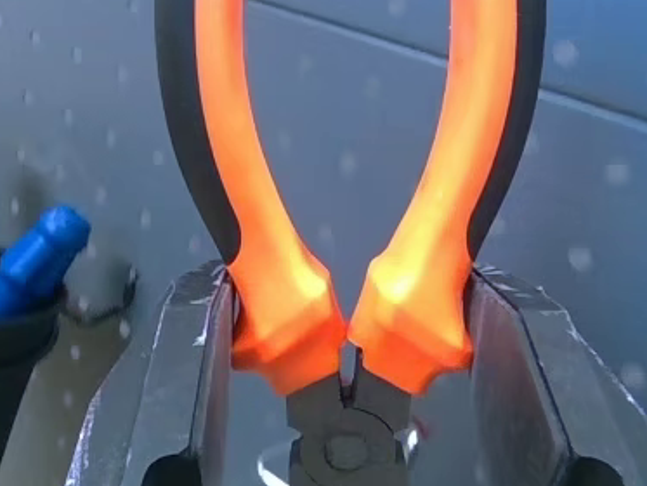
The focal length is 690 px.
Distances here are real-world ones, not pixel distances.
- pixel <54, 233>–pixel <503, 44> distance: 16.9 centimeters
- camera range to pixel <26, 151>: 28.7 centimeters
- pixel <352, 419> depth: 13.4 centimeters
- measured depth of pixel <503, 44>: 11.0 centimeters
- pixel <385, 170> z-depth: 20.9 centimeters
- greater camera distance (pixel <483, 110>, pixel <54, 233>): Pixel <54, 233>
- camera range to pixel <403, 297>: 12.2 centimeters
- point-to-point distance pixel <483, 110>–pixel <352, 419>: 6.3 centimeters
